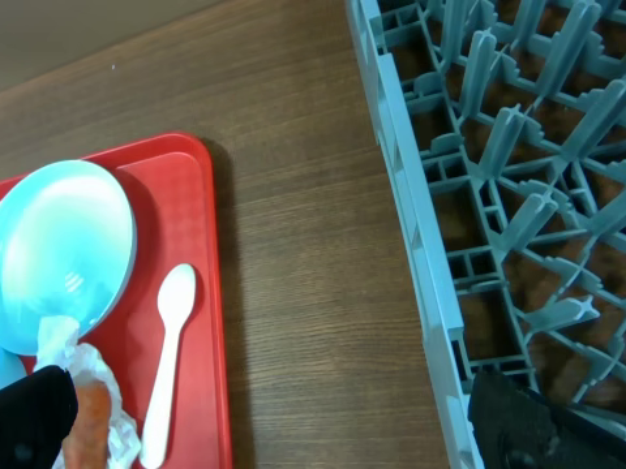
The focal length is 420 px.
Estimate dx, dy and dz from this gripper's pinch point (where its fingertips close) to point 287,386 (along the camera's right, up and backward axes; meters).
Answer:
(-0.009, -0.076, -0.212)

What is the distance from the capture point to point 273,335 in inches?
12.60

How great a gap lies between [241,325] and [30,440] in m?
0.254

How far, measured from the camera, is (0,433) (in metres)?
0.066

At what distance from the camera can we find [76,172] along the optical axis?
0.389 m

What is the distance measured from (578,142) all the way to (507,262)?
85 mm

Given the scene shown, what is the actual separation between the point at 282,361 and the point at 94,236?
21.4 cm

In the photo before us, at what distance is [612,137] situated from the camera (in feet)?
0.983

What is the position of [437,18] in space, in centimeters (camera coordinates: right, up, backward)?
(10.0, 17.6, -35.4)

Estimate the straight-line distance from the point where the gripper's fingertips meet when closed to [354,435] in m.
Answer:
0.222

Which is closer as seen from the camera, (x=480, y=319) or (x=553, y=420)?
(x=553, y=420)

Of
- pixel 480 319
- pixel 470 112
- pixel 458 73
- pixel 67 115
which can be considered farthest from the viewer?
pixel 67 115

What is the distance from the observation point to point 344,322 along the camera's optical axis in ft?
1.023

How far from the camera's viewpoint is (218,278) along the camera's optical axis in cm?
32.6

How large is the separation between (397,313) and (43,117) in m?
0.430

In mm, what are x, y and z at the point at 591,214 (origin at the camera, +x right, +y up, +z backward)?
(174, 13, -285)

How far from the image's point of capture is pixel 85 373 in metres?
0.314

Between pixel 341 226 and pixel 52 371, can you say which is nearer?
pixel 52 371

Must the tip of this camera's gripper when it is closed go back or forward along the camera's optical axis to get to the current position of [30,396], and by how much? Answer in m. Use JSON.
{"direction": "back", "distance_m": 0.021}

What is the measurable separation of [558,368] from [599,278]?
6.3 cm

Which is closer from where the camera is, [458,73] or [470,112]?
[470,112]

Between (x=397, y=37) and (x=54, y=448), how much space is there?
1.214 ft

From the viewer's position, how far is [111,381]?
1.056 feet

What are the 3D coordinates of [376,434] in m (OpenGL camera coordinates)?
(0.041, -0.133, -0.286)

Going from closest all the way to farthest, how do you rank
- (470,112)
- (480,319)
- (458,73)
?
(480,319)
(470,112)
(458,73)

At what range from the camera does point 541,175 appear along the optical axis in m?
0.303

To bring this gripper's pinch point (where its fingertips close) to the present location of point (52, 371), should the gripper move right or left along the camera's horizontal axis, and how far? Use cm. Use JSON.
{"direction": "left", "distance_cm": 4.4}
